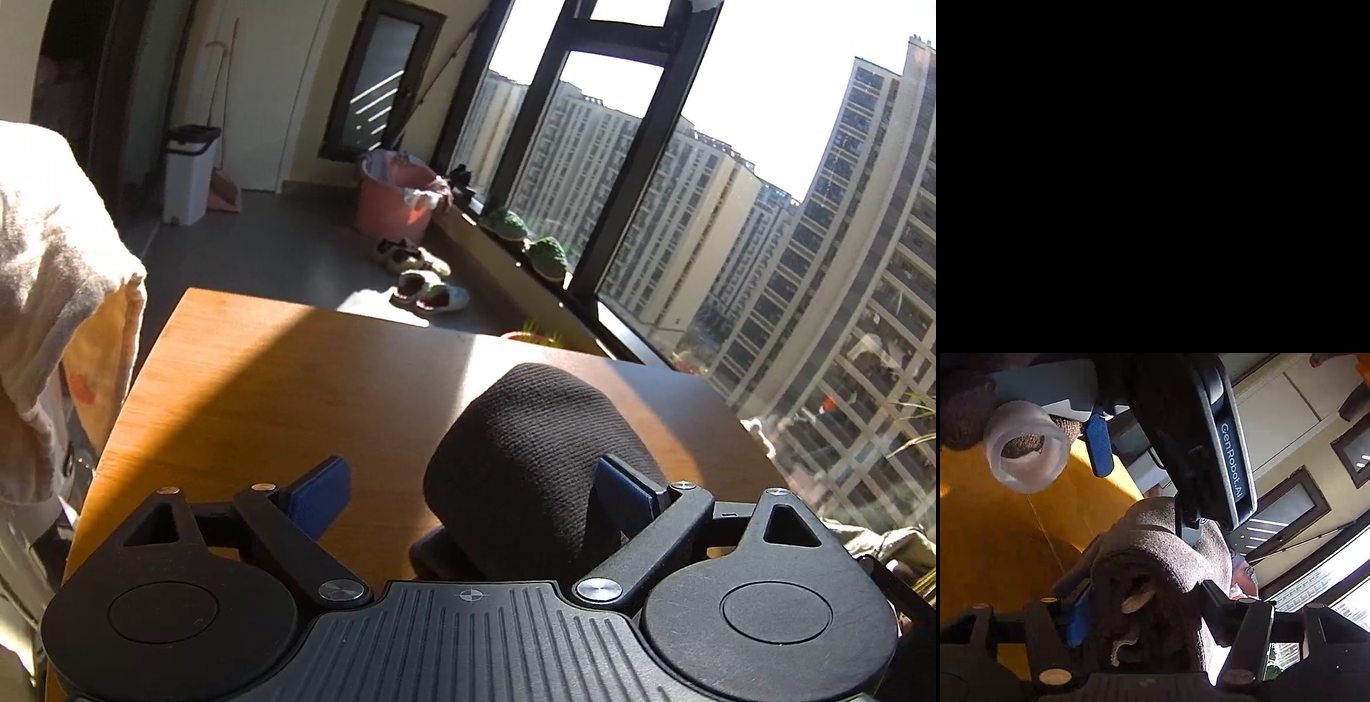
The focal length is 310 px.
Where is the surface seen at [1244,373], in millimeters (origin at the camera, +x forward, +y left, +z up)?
(2360, -772, 1297)

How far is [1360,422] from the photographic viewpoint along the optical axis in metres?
2.201

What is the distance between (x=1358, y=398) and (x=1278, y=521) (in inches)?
48.61

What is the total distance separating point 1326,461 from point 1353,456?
27.2 cm

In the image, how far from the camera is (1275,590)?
2.481 m

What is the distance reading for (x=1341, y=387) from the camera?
2159mm

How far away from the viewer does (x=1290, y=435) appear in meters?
2.362

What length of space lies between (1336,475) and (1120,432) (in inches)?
72.93

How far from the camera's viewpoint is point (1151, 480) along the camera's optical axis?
2.184 m

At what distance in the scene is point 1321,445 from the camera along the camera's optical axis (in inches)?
91.58

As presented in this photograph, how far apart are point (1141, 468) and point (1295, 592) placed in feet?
5.018

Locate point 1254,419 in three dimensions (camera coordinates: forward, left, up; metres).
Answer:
(2.402, -0.833, 0.890)

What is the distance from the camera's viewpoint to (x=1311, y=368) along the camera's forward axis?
7.189ft

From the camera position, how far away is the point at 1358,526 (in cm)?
227.2

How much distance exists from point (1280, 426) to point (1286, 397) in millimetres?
265

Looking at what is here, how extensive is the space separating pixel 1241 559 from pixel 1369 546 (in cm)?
104.8

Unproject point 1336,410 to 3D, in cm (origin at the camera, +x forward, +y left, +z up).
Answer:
(222.2, -156.4, 98.2)

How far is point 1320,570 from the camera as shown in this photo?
229.2 cm
